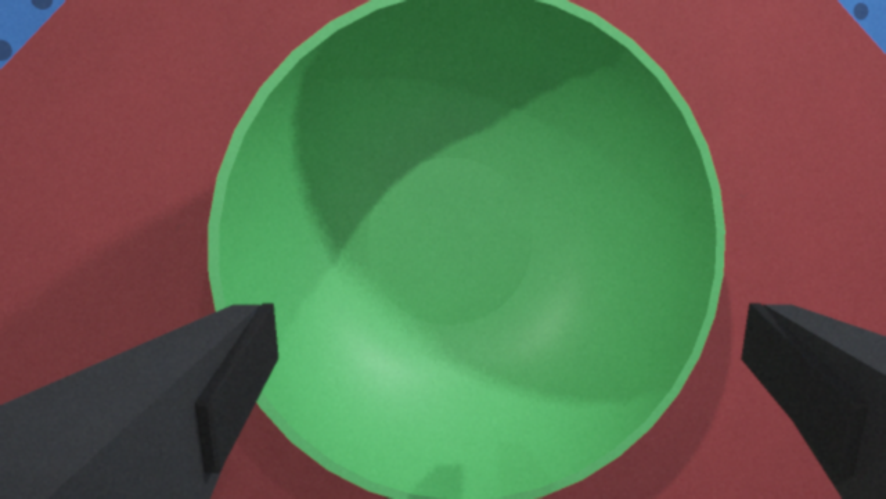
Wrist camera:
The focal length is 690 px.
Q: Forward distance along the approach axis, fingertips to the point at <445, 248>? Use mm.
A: About 129 millimeters
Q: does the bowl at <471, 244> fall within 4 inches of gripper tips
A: No
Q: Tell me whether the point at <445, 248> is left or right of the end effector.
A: Left
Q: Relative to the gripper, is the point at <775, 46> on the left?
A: No
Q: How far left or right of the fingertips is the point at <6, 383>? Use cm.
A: Left 17.0 centimeters
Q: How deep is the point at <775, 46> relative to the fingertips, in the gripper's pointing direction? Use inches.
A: About 7.1 inches
